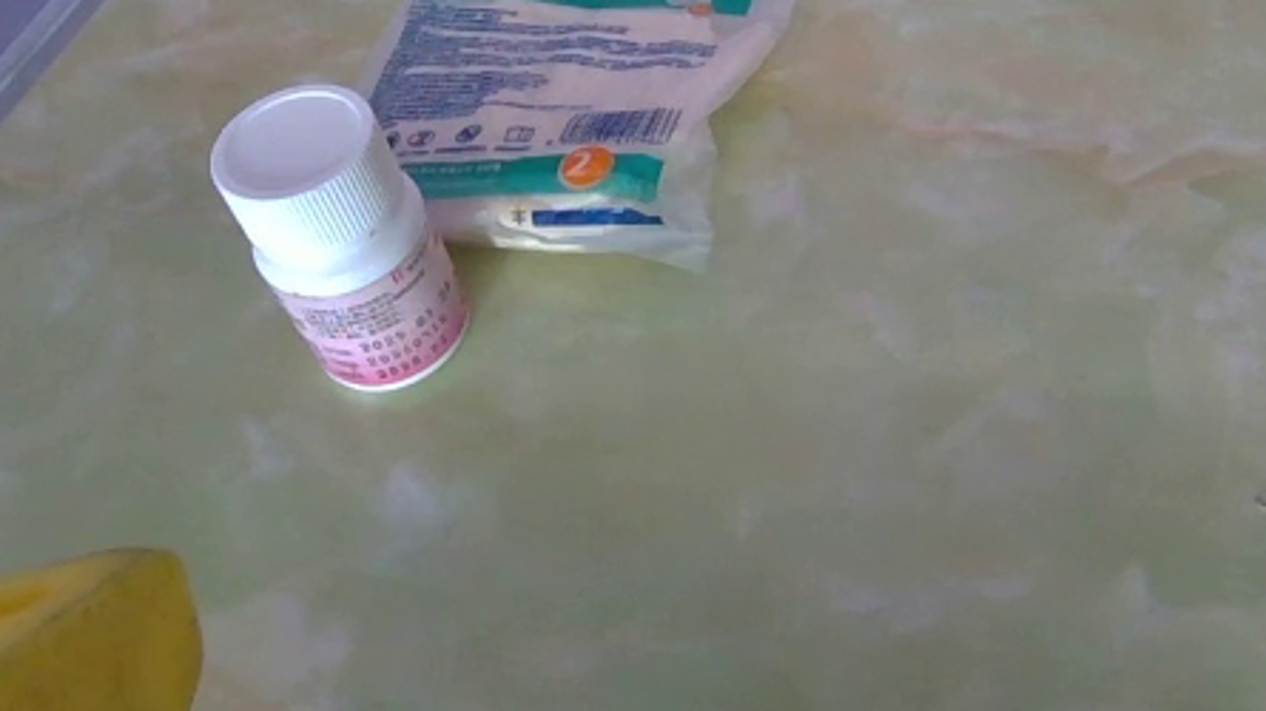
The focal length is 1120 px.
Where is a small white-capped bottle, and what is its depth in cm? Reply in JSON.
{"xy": [314, 183], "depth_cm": 16.4}
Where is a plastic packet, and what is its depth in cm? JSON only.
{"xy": [598, 4], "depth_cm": 26.0}
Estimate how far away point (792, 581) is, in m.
0.171
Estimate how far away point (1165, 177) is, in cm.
21.9
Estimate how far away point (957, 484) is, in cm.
17.9
